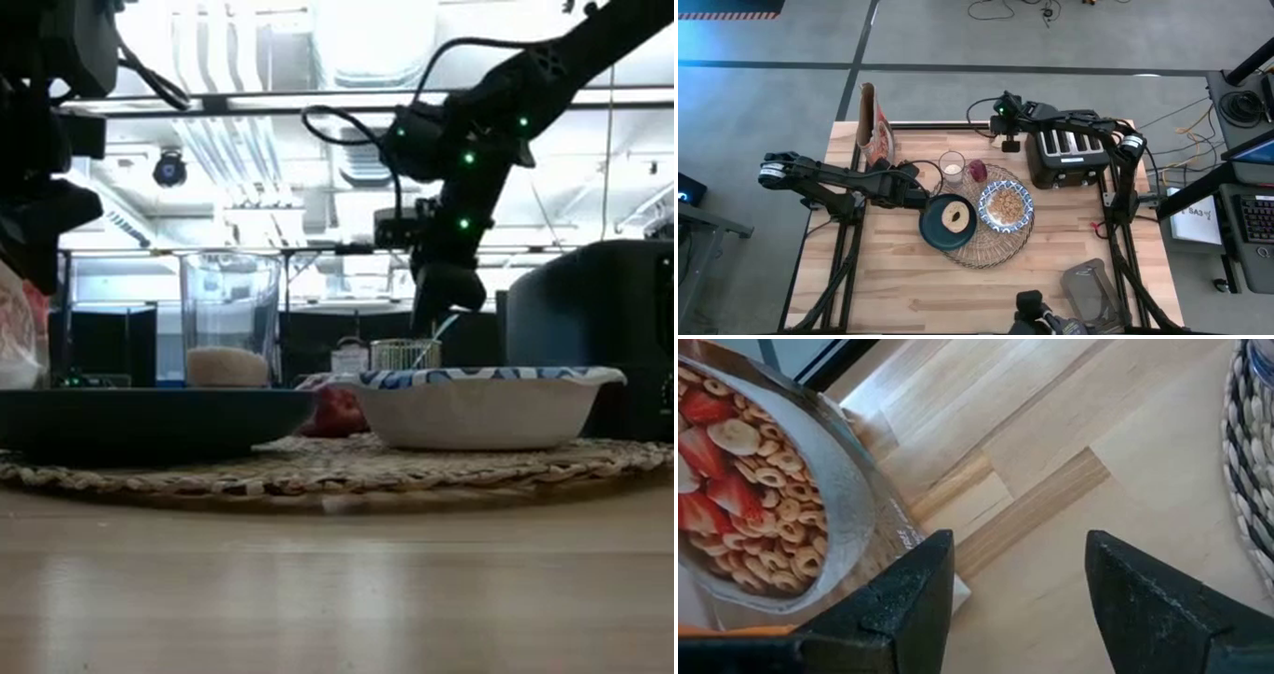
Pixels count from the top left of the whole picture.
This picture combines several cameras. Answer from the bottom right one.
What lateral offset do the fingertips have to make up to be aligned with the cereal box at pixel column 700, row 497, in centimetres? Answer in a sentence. The left/right gap between the gripper fingers and the cereal box at pixel column 700, row 497 measures 12.3 centimetres to the left.
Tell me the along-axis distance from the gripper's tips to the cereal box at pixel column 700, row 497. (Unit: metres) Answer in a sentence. In the gripper's forward direction, the gap from the tips to the cereal box at pixel column 700, row 497 measures 0.060 metres.
